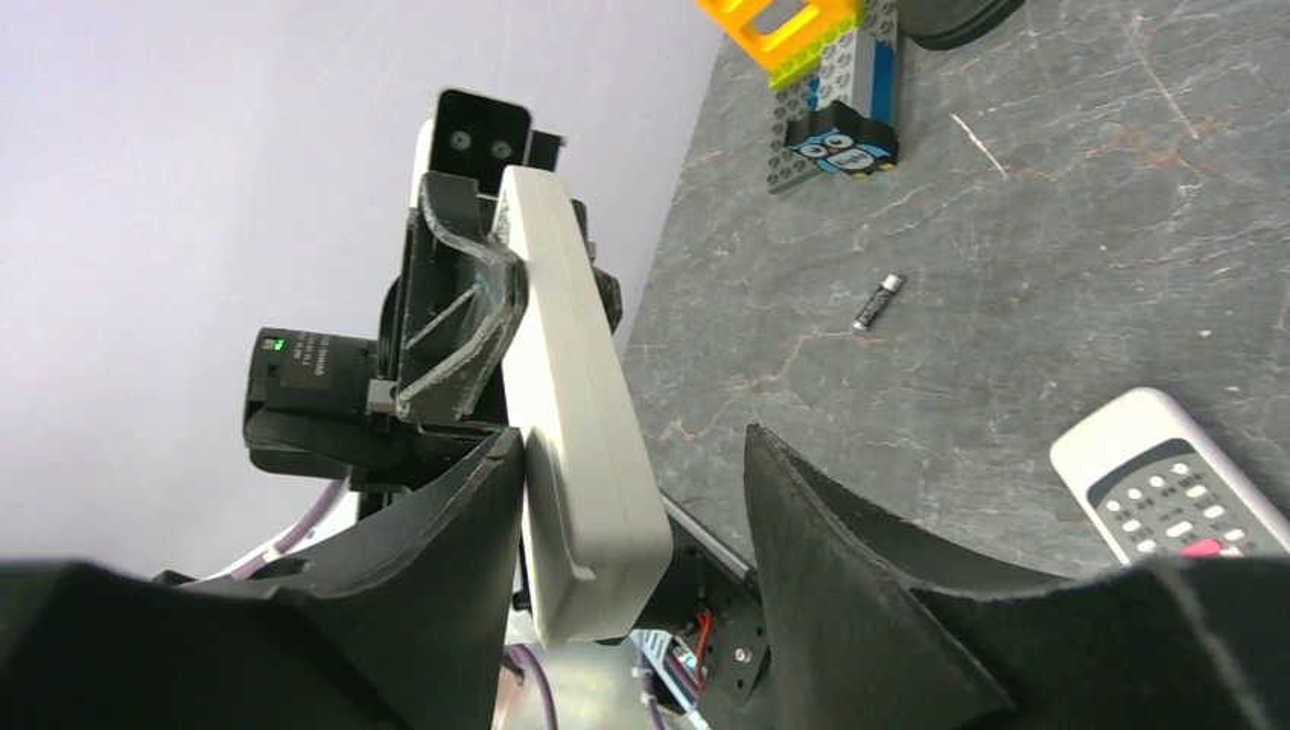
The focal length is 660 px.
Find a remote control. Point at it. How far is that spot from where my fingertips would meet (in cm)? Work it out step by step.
Where the fingertips would meet: pixel (635, 443), depth ≈ 14.9 cm
Remote control: pixel (1170, 502), depth ≈ 25.9 cm
Ahead = object depth - fingertip depth = 25.9 - 14.9 = 11.0 cm
Right of the fingertips ≈ 21.2 cm
Down from the fingertips ≈ 3.7 cm
Total distance = sqrt(ahead^2 + right^2 + down^2) = sqrt(11.0^2 + 21.2^2 + 3.7^2) = 24.2 cm
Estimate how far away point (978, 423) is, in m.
0.35
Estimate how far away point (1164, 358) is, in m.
0.29
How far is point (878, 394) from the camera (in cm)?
41.9
